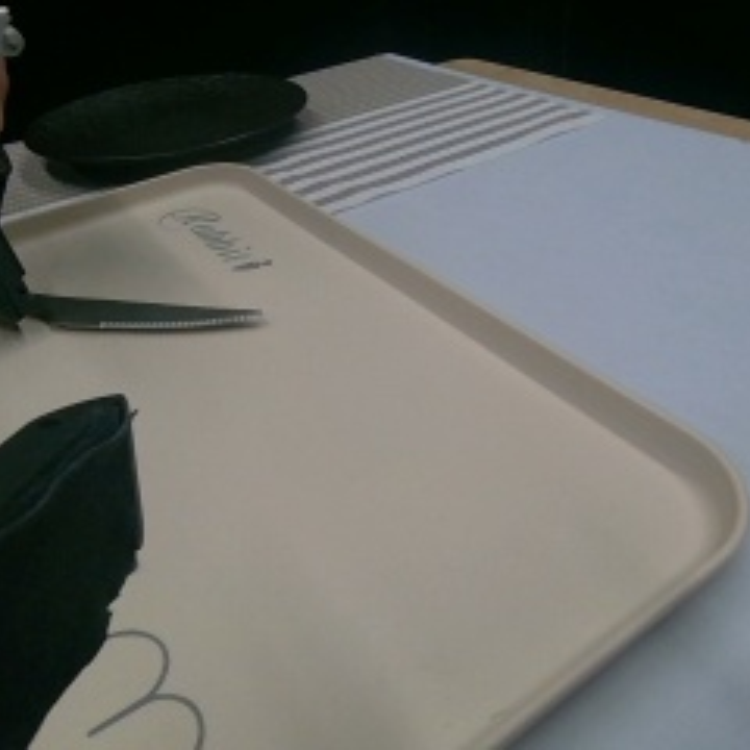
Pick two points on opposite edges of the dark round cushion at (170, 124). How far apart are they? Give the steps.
Real span ≈ 20.1 cm
Edges: (32, 151), (305, 99)
Span in pixels = √((305 − 32)² + (151 − 99)²) = 278 px
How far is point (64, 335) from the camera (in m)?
0.306
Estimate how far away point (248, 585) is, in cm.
19.3
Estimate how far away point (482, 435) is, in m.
0.234
